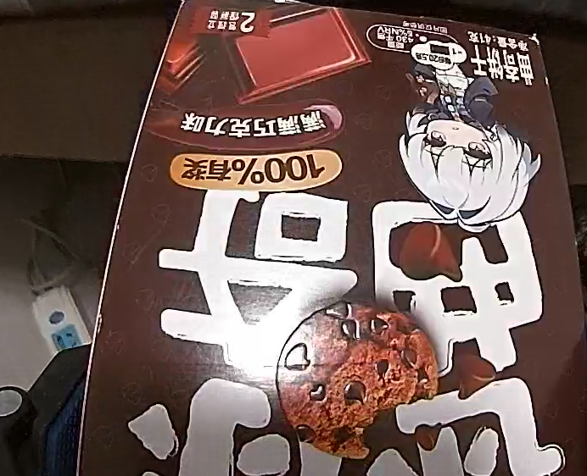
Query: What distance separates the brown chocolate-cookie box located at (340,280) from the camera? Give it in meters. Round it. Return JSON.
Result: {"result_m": 0.09}
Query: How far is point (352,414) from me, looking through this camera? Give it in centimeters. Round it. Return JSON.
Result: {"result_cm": 8}
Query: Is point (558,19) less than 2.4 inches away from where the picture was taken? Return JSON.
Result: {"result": false}
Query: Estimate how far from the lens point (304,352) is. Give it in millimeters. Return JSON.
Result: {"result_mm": 86}
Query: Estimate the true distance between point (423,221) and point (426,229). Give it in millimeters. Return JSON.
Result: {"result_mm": 2}
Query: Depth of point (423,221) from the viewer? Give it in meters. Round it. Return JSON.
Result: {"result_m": 0.10}
